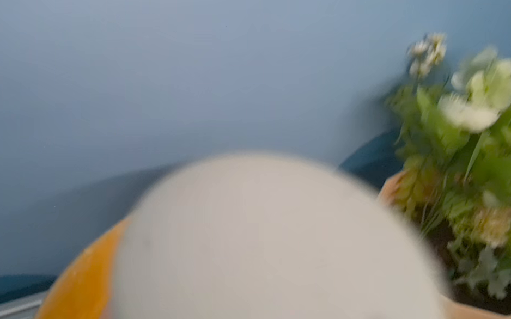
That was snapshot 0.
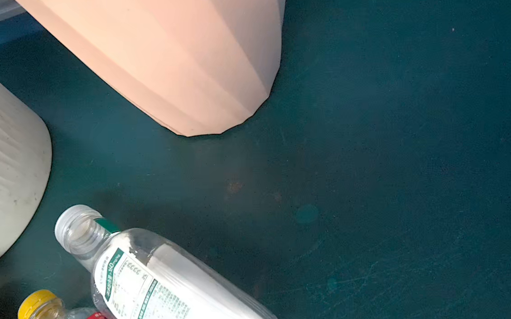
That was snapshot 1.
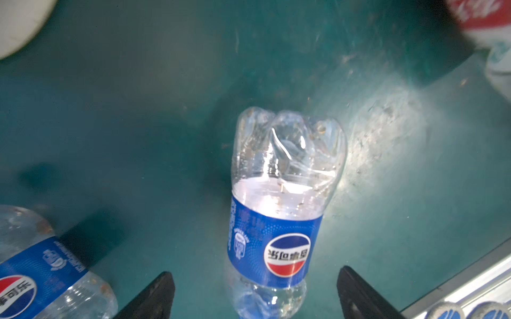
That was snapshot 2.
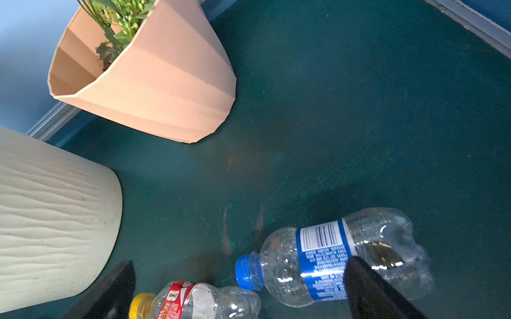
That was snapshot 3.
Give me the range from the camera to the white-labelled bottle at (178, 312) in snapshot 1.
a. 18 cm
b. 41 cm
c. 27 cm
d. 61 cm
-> a
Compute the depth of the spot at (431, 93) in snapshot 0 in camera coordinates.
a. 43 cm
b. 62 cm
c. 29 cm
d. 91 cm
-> a
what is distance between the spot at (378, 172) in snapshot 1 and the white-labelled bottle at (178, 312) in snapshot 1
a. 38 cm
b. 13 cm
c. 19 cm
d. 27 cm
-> c
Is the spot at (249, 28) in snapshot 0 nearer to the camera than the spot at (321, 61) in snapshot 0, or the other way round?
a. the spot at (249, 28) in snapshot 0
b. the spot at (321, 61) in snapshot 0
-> a
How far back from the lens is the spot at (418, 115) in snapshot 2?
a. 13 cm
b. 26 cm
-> a
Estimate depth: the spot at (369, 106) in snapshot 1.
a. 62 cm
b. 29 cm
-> b
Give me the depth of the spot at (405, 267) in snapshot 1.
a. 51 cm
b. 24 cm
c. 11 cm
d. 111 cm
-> b
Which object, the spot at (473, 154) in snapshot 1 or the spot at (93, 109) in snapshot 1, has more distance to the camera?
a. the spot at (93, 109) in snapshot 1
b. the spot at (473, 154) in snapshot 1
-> a
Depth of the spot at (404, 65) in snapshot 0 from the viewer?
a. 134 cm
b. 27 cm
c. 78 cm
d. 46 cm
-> d
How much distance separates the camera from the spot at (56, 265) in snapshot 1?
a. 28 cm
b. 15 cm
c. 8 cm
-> a
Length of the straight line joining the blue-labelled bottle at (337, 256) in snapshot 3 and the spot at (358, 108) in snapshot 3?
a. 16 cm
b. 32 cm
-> a
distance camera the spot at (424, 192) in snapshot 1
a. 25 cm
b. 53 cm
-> a
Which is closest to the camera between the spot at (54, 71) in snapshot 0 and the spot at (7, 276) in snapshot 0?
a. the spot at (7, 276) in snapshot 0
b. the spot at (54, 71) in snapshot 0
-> b
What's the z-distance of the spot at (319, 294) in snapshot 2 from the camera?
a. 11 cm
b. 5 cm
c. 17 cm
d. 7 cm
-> c
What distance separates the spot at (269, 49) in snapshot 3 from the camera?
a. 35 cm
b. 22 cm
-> a
